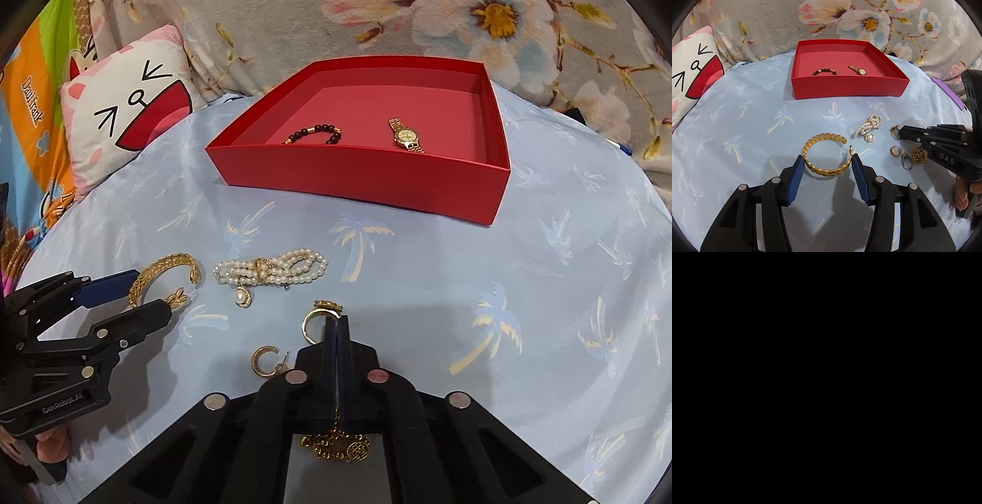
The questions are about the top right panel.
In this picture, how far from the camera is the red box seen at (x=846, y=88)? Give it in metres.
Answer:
0.205 metres.
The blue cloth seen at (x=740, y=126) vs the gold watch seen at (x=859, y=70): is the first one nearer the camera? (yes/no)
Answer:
Yes.
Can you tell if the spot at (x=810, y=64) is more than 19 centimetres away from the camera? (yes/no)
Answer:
Yes.
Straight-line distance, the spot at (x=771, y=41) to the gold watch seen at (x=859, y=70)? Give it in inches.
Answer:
13.7 inches.
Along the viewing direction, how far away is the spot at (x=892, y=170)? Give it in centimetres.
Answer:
12.8 centimetres.
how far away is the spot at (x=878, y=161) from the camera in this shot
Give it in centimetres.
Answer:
13.7 centimetres.
